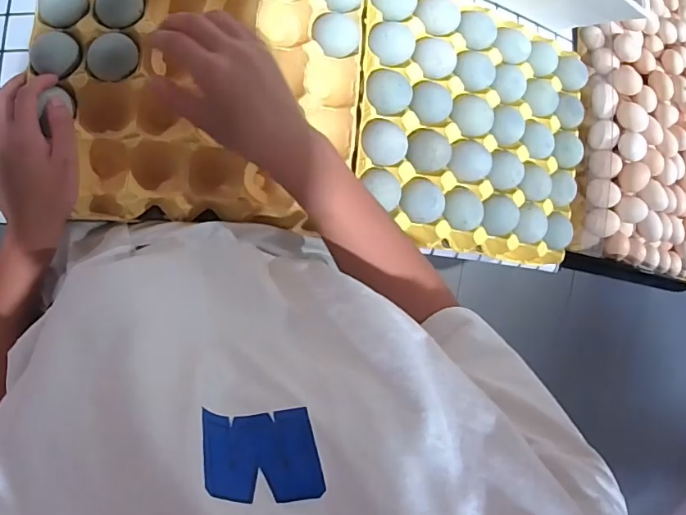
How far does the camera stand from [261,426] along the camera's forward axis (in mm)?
216

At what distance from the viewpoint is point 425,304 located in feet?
1.25

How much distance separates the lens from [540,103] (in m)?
0.53

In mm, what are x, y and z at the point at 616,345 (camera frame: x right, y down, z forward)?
(1217, 323, 1944)

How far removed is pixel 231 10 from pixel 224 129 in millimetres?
169

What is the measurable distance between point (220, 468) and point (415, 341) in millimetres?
138

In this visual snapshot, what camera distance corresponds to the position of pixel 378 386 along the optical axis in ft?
0.80

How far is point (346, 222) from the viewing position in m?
0.36

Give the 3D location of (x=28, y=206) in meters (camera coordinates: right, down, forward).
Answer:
(-0.227, -0.045, 0.317)

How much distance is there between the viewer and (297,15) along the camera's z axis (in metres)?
0.44

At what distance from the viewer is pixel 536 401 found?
29.5 centimetres

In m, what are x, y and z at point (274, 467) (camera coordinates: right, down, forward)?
(-0.027, 0.088, 0.199)

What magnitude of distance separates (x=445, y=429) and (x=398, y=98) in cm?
32.2

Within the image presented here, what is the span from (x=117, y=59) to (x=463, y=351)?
0.35 meters

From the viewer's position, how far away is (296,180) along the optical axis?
0.35 metres

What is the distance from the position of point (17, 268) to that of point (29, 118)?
11.7 centimetres

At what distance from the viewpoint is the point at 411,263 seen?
38.5cm
